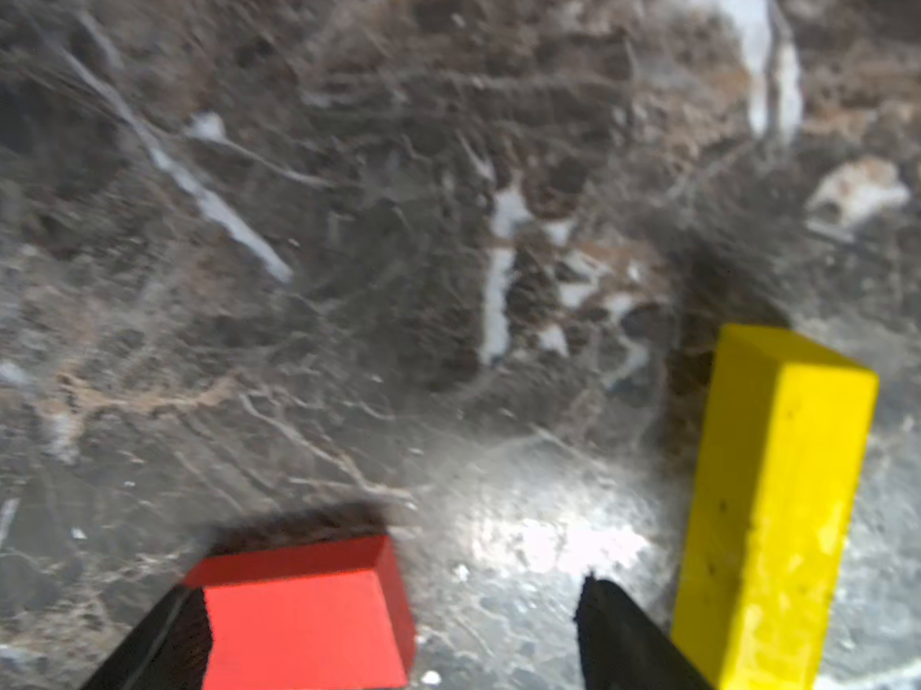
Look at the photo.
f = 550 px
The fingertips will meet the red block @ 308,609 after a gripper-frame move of 0.7 inches left, 1.4 inches down and 1.0 inches forward.
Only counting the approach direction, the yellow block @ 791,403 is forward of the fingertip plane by 0.3 inches.
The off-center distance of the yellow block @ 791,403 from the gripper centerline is 2.5 inches right.
